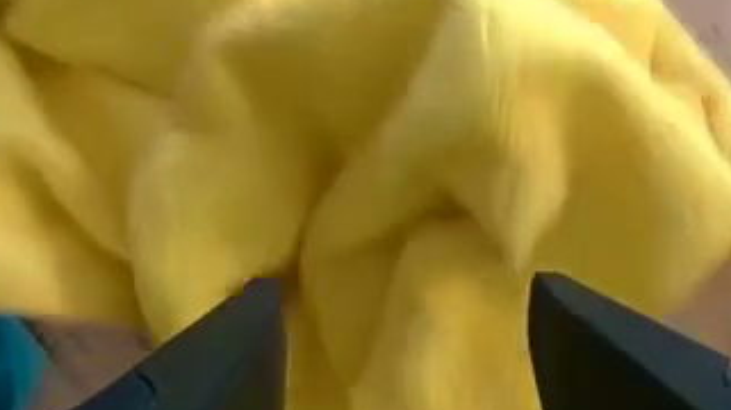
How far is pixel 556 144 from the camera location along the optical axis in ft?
0.497

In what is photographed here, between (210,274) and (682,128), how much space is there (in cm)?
10.6

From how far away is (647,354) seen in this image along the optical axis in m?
0.079

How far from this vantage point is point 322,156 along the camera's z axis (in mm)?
165

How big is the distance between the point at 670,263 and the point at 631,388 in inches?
3.93

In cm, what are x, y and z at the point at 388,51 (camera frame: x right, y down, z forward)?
(0.5, -3.2, 15.0)

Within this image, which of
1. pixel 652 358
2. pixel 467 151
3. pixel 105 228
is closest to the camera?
pixel 652 358

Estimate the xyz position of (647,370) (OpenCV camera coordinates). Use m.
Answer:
(0.028, 0.017, 0.075)

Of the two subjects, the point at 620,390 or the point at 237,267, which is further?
the point at 237,267

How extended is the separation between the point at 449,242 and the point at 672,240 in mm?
49

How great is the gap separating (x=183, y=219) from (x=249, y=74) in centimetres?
3.5

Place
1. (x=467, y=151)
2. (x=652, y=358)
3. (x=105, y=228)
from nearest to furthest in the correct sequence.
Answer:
(x=652, y=358) < (x=467, y=151) < (x=105, y=228)

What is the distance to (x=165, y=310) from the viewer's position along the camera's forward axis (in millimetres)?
165

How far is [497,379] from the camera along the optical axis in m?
0.176

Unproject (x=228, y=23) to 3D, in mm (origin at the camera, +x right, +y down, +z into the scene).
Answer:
(-29, -39, 157)

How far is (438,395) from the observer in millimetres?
175

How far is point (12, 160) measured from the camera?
0.168 m

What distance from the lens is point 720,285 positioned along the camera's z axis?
31.1 centimetres

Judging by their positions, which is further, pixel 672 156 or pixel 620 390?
pixel 672 156

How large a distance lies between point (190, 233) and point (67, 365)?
0.467ft

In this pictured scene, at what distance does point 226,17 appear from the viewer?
15.8 centimetres

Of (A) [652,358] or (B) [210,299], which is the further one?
(B) [210,299]
